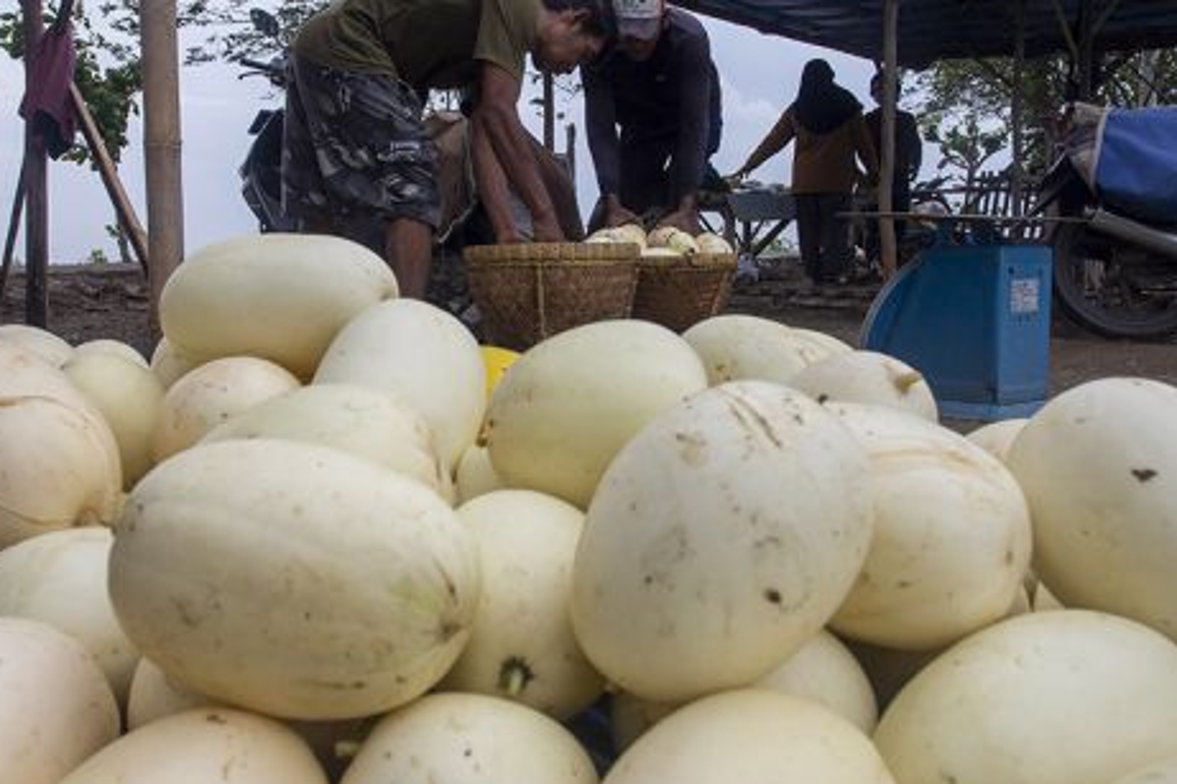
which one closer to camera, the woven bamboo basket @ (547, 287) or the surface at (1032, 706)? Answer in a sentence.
The surface at (1032, 706) is closer.
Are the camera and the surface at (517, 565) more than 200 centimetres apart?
No
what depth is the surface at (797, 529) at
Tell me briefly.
141 centimetres, roughly.
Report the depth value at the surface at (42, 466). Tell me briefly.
178 centimetres.
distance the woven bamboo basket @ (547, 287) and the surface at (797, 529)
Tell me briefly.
Somewhere around 183 centimetres.
